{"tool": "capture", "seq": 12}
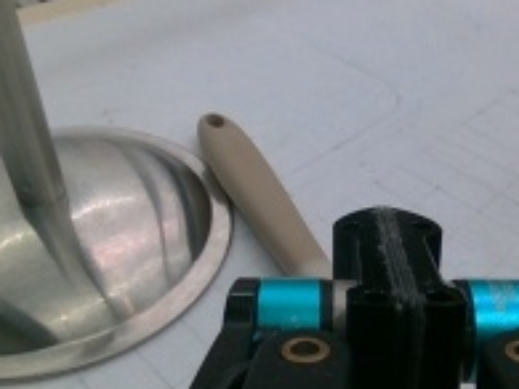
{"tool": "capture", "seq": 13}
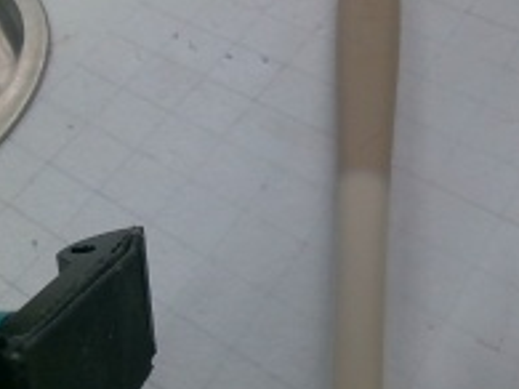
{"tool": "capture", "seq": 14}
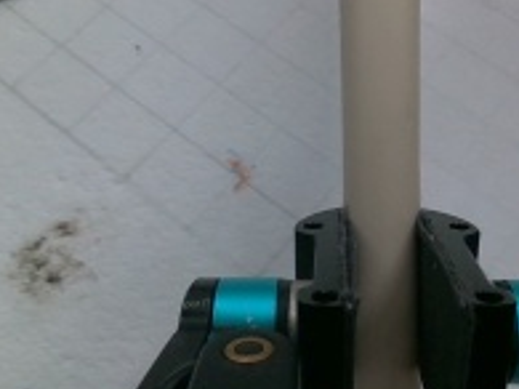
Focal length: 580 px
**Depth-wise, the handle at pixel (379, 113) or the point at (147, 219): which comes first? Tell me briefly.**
Going with the handle at pixel (379, 113).

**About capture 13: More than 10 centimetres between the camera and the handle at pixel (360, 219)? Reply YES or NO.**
YES

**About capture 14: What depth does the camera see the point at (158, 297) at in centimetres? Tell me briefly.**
Maybe 15.3 centimetres.

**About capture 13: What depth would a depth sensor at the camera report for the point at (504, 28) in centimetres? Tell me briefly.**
Close to 21.8 centimetres.

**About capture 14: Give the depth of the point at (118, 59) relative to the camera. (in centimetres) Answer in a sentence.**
I'd say 18.6 centimetres.

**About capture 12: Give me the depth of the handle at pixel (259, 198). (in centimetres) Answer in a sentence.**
The camera is 24.8 centimetres from the handle at pixel (259, 198).

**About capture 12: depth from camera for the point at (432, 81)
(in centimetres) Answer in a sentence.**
I'd estimate 35.9 centimetres.

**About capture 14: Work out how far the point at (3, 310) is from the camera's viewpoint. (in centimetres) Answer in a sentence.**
Its depth is about 15.5 centimetres.

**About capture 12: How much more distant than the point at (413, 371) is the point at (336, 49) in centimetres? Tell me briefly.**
Something like 32.1 centimetres.

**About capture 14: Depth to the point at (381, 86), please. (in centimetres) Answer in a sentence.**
It's 8.9 centimetres away.

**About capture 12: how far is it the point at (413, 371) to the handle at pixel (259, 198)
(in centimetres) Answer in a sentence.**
I get 18.0 centimetres.

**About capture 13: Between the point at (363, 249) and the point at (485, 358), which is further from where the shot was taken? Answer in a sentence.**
My answer is the point at (363, 249).

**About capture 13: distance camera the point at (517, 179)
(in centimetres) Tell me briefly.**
Estimated at 18.1 centimetres.

